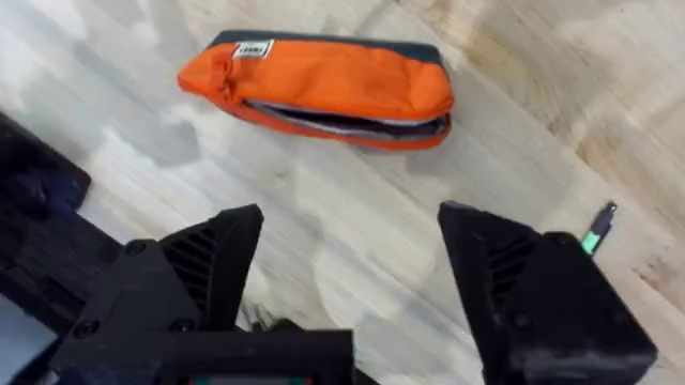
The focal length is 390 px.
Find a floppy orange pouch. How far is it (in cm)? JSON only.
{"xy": [358, 91], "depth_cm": 27.7}
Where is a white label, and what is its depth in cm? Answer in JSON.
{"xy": [253, 49], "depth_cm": 31.9}
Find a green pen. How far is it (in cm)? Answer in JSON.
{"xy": [600, 228], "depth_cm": 36.8}
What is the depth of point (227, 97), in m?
0.295
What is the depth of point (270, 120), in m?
0.306
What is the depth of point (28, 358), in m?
1.789
